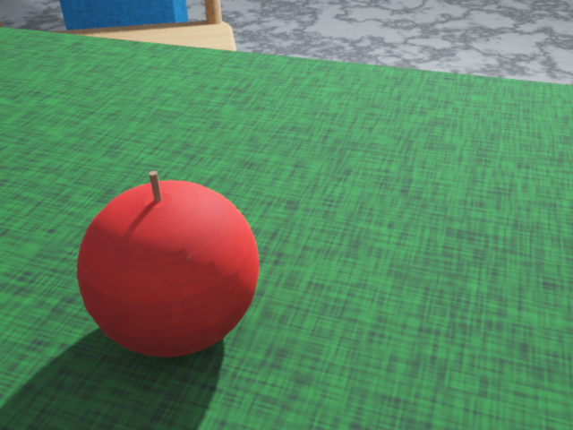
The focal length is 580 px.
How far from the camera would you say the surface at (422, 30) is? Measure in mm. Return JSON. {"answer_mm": 2357}
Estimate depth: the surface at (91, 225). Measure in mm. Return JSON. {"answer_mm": 191}
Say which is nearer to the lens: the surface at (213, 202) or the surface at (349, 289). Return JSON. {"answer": "surface at (213, 202)"}
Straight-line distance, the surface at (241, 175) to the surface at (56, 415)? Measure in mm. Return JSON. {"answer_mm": 153}
